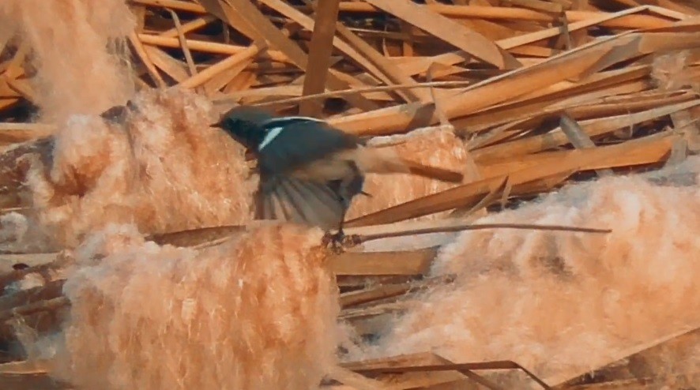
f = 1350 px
Could you check which is nearer to the camera, the small blue bird located at (311,165) or point (592,62)?
Answer: small blue bird located at (311,165)
What's the camera depth reading for point (171,117)? I need it in metres.
Answer: 0.745
distance from camera to point (284,142)? I need it in metres.
Answer: 0.719
Depth reading at point (378,32)? I need it in metres.
Answer: 0.919
